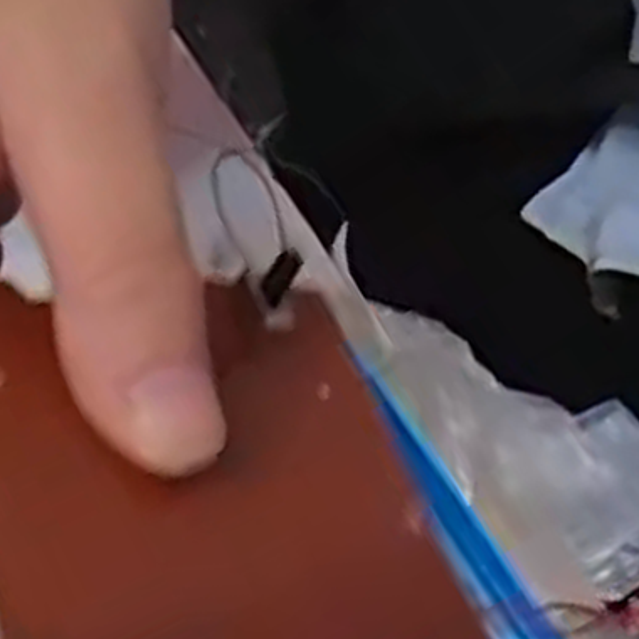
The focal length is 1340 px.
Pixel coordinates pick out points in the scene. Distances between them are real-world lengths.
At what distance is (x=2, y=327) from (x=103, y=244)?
21 mm

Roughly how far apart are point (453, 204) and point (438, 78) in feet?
1.693

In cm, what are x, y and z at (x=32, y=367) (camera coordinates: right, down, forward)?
(-4.0, 0.7, 18.6)

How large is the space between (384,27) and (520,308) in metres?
0.486

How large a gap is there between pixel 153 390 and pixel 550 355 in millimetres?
281

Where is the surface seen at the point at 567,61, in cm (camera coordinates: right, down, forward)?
(17.3, -18.2, 95.5)

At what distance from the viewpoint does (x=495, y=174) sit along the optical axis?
42.1 cm

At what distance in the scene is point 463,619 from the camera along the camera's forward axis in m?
0.195

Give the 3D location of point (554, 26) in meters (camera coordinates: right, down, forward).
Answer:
(0.162, -0.205, 0.942)

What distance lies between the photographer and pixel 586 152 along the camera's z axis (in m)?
0.423

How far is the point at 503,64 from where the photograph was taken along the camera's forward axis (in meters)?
0.937

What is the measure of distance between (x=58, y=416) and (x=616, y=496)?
0.432 feet

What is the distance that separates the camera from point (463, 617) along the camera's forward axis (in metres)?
0.196

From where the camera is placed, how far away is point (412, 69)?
90.9cm

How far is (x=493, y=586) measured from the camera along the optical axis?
255 millimetres

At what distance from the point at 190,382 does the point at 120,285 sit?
0.017 metres

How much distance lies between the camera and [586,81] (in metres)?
0.427

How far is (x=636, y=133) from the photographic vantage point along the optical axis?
1.343 ft
